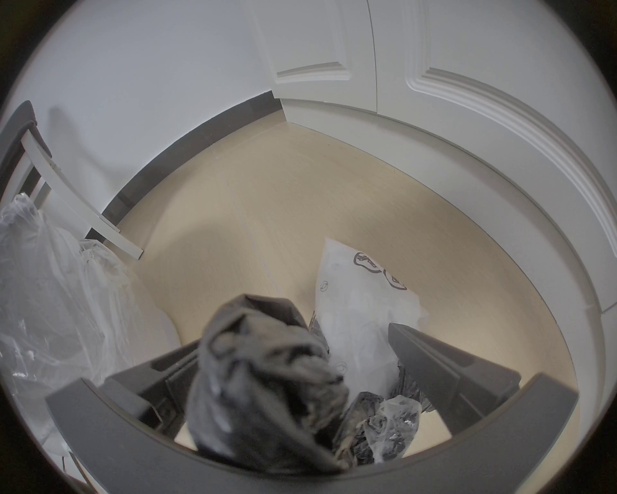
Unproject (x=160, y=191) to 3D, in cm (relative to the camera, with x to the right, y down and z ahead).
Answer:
(-54.1, -20.4, 45.9)

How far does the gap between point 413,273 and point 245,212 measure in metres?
0.261

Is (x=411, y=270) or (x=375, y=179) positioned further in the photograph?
(x=375, y=179)

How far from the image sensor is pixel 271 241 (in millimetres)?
223

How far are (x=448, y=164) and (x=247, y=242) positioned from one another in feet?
0.955

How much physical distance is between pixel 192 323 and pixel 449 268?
326mm

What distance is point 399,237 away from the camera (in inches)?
7.34

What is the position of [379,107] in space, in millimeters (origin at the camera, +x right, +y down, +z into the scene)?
(100, -198, 179)

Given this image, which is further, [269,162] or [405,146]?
[269,162]

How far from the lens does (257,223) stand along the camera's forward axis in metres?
0.247

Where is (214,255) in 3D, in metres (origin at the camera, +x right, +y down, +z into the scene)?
(-0.145, 0.012, 0.234)

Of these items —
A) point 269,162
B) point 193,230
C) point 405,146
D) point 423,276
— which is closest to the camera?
point 423,276

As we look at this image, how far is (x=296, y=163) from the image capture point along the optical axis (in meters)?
0.315

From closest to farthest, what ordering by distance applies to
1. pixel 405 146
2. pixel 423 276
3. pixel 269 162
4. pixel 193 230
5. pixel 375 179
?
1. pixel 423 276
2. pixel 405 146
3. pixel 375 179
4. pixel 193 230
5. pixel 269 162

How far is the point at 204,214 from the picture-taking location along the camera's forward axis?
0.975 feet

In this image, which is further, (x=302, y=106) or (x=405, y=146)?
(x=302, y=106)

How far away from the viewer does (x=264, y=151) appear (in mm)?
382

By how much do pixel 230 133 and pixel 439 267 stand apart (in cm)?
79.7

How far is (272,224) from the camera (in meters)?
0.240

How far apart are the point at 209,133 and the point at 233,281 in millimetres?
660

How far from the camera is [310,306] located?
0.168 meters

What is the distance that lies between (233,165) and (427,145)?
42.0 centimetres

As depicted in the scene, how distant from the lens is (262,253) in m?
0.216
